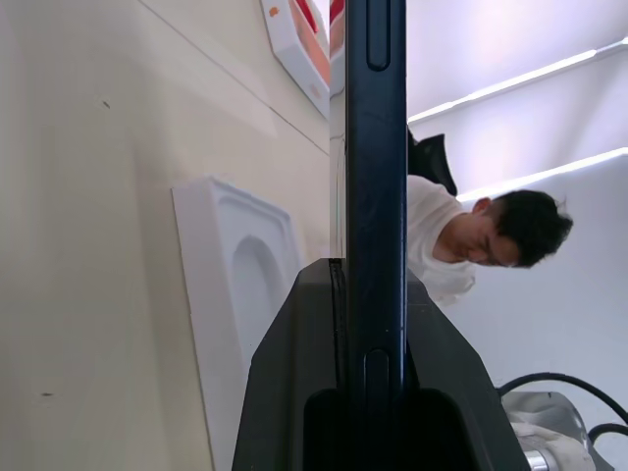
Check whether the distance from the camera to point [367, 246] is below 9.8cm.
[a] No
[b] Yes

b

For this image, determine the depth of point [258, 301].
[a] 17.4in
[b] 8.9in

b

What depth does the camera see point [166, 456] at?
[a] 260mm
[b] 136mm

b

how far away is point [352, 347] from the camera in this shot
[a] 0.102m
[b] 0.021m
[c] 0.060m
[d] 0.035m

c

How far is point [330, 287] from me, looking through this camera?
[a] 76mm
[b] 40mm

a

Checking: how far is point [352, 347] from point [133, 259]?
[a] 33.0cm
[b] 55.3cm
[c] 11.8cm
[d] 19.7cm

c

